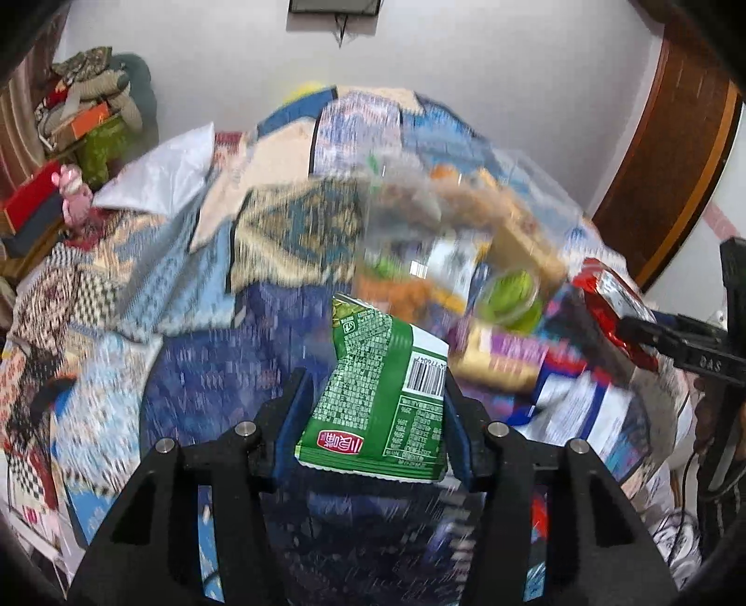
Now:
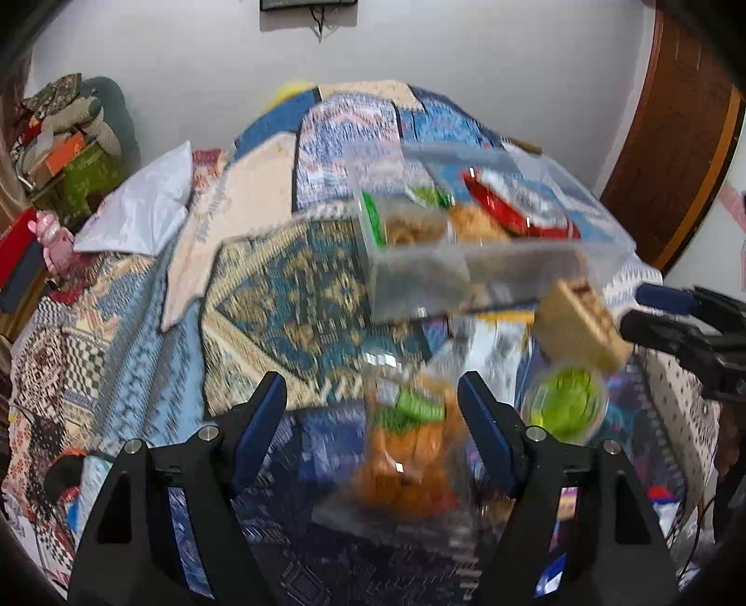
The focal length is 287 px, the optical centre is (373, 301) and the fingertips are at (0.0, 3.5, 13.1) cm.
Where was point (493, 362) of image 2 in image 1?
[450, 264]
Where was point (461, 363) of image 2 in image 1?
[425, 262]
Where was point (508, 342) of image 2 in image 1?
[464, 255]
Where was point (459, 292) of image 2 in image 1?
[433, 230]
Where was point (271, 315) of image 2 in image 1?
[289, 229]
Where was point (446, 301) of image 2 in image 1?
[421, 230]
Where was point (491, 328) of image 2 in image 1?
[450, 244]
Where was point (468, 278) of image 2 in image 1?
[439, 218]
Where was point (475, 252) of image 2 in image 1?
[448, 203]
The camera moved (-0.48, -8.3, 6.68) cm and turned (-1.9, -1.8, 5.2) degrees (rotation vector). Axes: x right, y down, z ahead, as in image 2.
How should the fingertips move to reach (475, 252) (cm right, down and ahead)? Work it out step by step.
Match in image 1: (448, 203)
Lens distortion: too large to triangulate
Depth: about 15.7 cm
Right of the camera: about 5.9 cm
Down from the camera: about -2.8 cm
Offset = (right, down, depth) - fingertips = (5.9, -2.8, 15.7) - (0.0, 3.5, 13.1) = (5.9, -6.3, 2.6) cm
Between the fingers? no
